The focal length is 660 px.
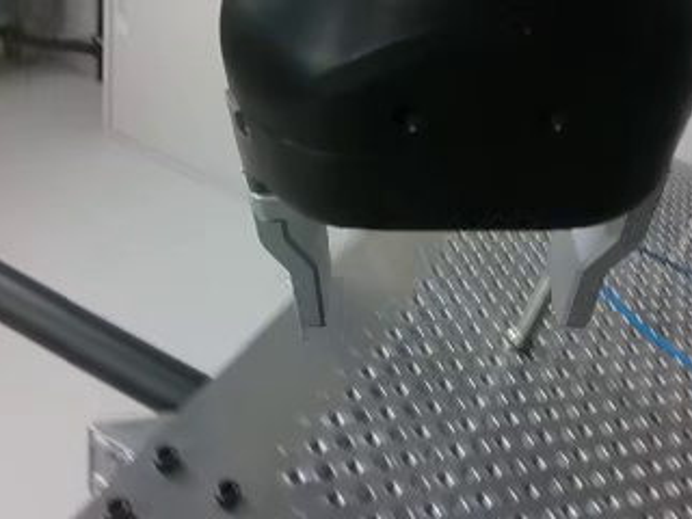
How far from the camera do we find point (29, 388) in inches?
44.63

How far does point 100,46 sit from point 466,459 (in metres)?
1.881

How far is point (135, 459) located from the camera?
0.923 feet

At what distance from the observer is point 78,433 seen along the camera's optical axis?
3.563ft

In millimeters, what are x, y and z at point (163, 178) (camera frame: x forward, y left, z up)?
(1680, 451, 200)

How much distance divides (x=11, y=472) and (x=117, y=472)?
0.872m

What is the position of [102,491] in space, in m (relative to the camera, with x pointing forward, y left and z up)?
(0.266, 0.096, -0.092)

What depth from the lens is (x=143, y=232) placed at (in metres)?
1.498

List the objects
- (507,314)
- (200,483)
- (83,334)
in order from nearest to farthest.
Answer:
(200,483)
(83,334)
(507,314)

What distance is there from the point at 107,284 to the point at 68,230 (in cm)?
18.5

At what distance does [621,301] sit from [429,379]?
0.645 ft

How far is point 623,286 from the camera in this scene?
19.55 inches

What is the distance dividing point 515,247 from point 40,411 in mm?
904

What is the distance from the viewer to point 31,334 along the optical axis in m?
0.377

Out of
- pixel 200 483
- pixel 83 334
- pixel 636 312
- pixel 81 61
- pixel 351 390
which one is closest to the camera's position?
pixel 200 483

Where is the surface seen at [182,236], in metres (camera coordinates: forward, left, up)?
(1.520, 0.367, 0.051)

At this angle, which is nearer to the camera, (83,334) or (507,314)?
(83,334)

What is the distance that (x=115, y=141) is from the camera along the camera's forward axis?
5.806ft

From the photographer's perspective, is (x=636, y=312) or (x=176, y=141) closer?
(x=636, y=312)

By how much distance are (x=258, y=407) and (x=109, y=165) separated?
1480mm

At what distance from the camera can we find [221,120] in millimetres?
1591

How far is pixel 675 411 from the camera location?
390 millimetres

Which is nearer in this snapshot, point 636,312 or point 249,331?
point 636,312
